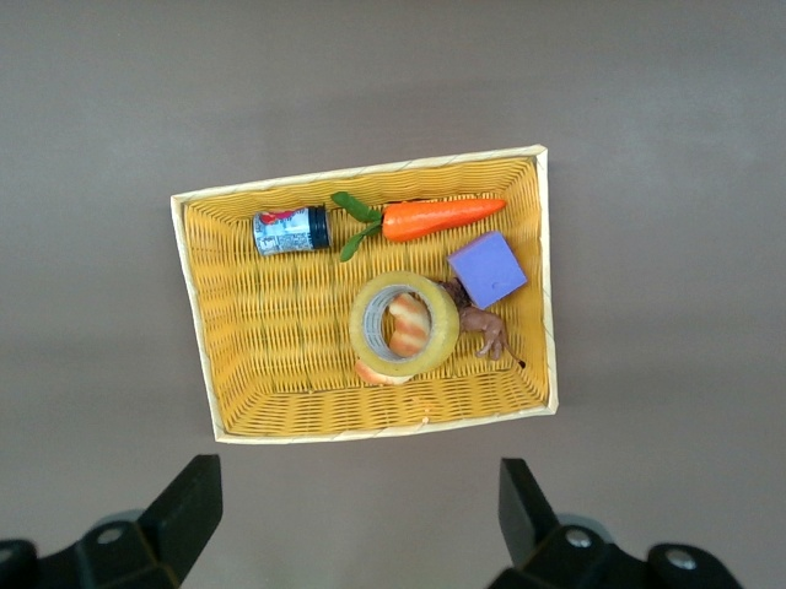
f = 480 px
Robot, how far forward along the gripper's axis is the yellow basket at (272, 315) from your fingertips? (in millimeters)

roughly 408 millimeters

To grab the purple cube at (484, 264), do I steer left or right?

right

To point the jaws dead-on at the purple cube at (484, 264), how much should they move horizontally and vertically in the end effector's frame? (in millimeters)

107 millimeters to the right and 54 millimeters up

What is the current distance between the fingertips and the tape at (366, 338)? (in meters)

roughly 0.348 meters

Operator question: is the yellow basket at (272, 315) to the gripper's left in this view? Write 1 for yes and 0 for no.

1

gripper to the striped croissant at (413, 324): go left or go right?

right

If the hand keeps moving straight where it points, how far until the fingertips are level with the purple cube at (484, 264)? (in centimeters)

roughly 34.6 centimeters

